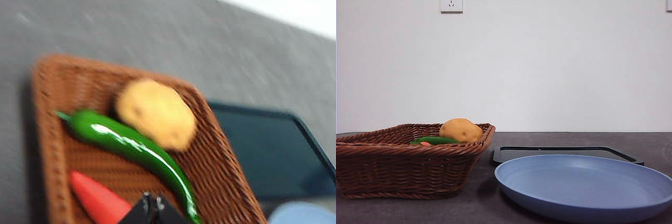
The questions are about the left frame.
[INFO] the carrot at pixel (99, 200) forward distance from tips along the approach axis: 152 millimetres
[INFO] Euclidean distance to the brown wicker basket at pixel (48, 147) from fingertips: 167 millimetres
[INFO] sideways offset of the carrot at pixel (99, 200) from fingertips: left: 44 millimetres
